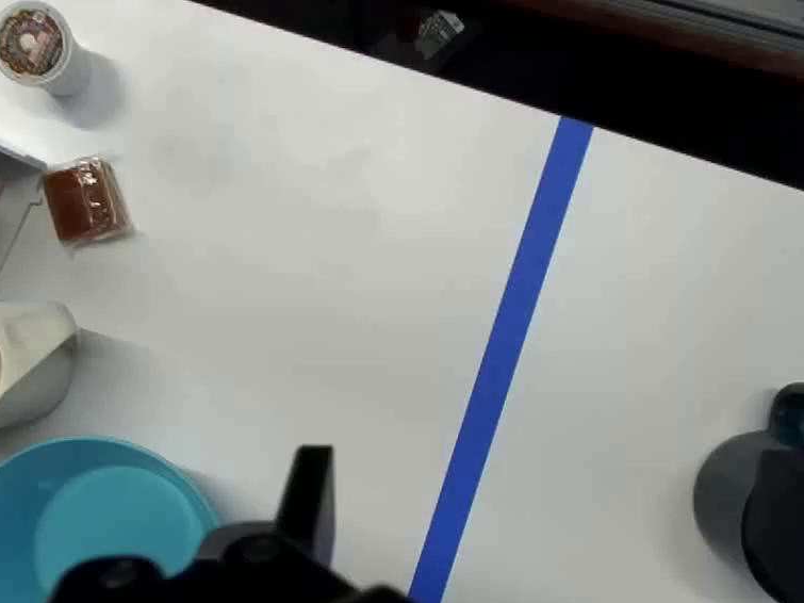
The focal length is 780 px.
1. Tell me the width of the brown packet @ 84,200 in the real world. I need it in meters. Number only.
0.052
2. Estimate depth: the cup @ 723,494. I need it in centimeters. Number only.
48.6
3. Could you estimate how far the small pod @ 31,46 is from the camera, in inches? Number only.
19.9
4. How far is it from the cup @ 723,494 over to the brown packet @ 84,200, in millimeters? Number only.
463
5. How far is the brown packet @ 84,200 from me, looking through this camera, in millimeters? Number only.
537
